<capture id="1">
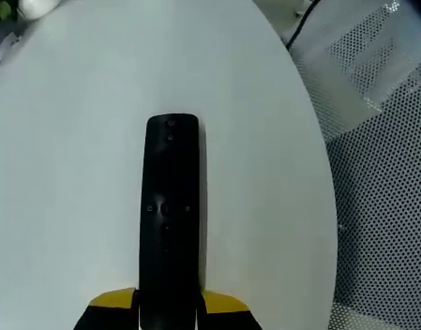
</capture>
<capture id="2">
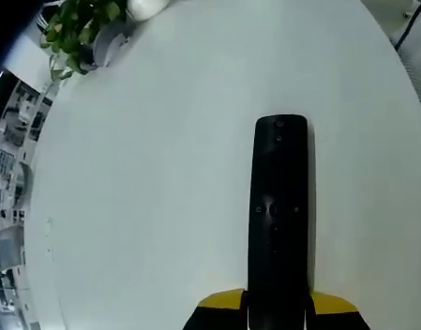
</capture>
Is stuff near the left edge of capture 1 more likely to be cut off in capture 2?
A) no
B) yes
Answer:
A
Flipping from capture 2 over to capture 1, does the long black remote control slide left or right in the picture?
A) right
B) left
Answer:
B
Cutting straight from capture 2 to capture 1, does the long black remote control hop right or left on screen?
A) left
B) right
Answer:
A
